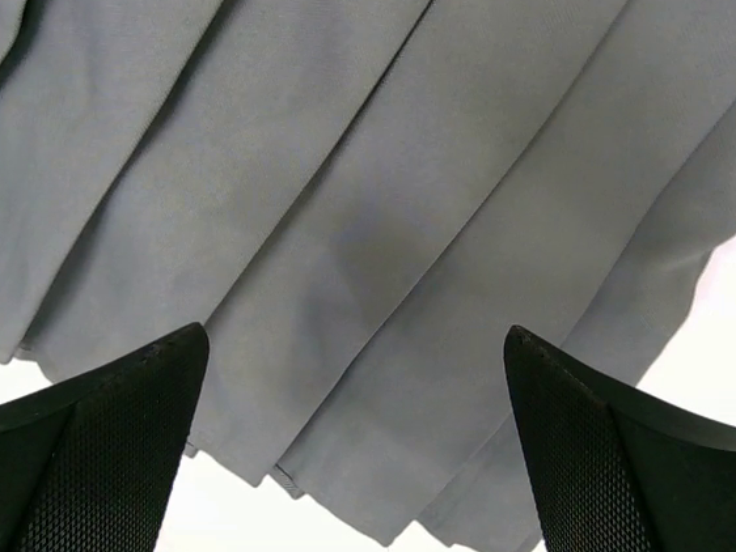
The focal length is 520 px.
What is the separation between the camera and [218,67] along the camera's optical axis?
17.4cm

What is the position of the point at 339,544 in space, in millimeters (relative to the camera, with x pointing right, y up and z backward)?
(-15, -144, -275)

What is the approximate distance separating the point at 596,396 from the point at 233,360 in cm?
17.2

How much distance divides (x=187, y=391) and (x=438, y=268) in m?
0.102

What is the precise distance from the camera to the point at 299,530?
0.897 ft

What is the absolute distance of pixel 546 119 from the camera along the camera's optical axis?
16.9cm

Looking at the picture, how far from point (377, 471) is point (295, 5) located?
19.1 centimetres

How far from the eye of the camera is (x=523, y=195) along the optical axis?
181mm

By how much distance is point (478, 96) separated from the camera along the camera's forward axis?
0.168 m

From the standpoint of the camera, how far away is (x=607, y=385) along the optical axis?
0.097m

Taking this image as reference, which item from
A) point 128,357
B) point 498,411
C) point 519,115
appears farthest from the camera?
point 498,411

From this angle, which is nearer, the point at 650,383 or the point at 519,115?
the point at 519,115

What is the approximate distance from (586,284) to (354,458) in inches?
4.93

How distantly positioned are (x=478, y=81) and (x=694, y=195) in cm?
8.5

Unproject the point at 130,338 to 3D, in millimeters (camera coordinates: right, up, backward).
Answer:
(-106, -28, -231)

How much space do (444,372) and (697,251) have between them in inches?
4.12

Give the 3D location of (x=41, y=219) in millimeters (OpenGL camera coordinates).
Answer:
(-133, 23, -209)

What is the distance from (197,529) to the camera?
11.19 inches

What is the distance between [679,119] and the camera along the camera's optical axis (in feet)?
0.538

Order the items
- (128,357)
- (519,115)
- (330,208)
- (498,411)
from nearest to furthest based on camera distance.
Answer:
(128,357) → (519,115) → (330,208) → (498,411)

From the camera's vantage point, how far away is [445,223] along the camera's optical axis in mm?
189

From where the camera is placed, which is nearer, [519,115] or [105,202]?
[519,115]

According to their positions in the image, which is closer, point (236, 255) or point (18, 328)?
point (236, 255)
